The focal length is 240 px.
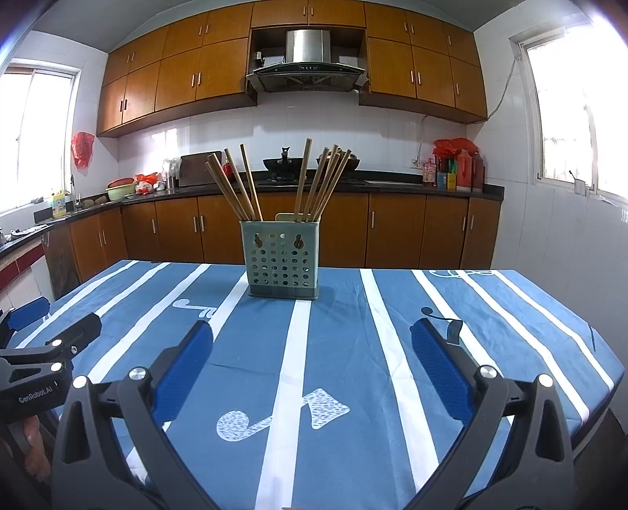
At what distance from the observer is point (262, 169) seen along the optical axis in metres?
1.946

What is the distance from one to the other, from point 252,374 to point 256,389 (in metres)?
0.024

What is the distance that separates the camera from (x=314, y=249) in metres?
0.396

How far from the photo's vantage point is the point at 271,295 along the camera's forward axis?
17.13 inches

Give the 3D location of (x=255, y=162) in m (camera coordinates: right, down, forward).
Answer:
(-0.491, -0.803, 1.922)

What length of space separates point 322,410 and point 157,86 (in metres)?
2.312

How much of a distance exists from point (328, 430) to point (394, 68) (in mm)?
2058

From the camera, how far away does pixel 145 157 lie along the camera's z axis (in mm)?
1847

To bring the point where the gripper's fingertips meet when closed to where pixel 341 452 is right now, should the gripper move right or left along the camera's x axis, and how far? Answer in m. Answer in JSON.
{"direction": "right", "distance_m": 0.025}

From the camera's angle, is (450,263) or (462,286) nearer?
(462,286)

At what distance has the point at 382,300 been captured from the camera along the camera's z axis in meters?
0.427

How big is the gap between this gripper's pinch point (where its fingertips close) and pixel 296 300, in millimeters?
306

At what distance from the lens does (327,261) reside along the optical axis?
1.636 metres

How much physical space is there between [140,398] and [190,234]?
170.7 cm

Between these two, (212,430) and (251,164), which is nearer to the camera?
(212,430)

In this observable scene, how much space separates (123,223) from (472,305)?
216.6 centimetres

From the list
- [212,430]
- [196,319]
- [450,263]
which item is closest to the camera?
[212,430]

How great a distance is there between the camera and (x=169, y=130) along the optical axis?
70.17 inches

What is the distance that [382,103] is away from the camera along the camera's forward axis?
1.667 m

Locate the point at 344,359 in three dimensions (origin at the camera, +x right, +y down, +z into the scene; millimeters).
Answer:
(40, 132, 285)

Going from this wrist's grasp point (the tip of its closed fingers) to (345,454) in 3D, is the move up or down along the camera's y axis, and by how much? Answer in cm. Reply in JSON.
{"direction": "down", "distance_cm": 14.1}

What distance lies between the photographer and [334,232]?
1.566 metres

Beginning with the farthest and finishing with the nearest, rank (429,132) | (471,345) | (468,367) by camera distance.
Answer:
1. (429,132)
2. (471,345)
3. (468,367)

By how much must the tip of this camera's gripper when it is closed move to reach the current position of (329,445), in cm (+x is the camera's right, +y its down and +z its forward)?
(1.4, 13.7, 4.0)

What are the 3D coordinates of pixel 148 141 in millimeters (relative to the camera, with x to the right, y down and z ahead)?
(-1643, -1150, 1798)

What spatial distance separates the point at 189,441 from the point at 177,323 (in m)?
0.221
